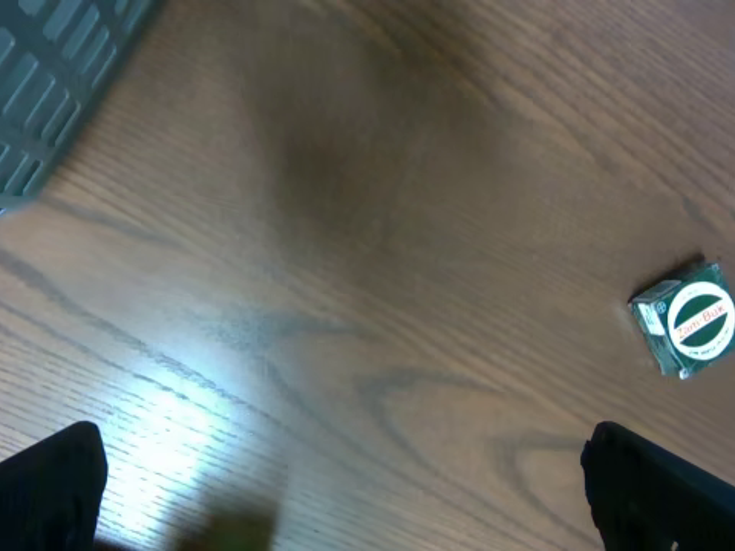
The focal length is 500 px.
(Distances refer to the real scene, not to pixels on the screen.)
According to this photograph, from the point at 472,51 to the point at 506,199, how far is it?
10.7 centimetres

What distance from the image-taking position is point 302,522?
1.095 ft

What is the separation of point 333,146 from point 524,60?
0.504 ft

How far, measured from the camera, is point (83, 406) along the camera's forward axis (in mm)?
304

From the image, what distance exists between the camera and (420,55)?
13.59 inches

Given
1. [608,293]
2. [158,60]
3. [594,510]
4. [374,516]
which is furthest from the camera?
[608,293]

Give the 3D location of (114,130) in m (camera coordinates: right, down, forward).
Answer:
(-0.161, -0.092, 0.305)

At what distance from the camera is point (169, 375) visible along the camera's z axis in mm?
315

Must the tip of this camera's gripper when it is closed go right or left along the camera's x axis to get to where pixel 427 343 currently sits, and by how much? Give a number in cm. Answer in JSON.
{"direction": "right", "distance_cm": 4.8}

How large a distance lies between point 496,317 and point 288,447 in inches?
6.72

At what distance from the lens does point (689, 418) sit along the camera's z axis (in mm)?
393

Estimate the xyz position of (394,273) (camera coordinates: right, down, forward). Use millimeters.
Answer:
(18, -2, 344)

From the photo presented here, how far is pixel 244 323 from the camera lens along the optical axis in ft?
1.06

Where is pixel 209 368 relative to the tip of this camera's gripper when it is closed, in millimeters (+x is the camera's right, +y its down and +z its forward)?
(-98, 27, 225)

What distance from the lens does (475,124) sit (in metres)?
0.35

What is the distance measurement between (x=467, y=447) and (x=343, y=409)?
0.10 metres

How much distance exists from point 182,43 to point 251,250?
0.14 metres

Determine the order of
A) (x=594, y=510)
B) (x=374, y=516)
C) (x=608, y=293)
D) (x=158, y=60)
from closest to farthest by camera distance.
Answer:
(x=594, y=510)
(x=158, y=60)
(x=374, y=516)
(x=608, y=293)

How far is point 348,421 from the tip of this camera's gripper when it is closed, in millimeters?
253

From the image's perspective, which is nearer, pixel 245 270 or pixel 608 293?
pixel 245 270

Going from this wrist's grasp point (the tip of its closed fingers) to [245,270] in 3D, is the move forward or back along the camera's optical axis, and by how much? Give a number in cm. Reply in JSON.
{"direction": "forward", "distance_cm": 22.9}

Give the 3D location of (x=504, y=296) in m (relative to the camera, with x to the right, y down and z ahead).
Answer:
(0.097, 0.015, 0.361)

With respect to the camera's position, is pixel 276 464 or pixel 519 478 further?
pixel 519 478

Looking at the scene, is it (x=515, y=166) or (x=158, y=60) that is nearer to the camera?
(x=158, y=60)

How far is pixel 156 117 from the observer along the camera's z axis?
31.0cm

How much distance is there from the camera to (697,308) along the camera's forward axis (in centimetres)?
36.5

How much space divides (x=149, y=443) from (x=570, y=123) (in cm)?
36.7
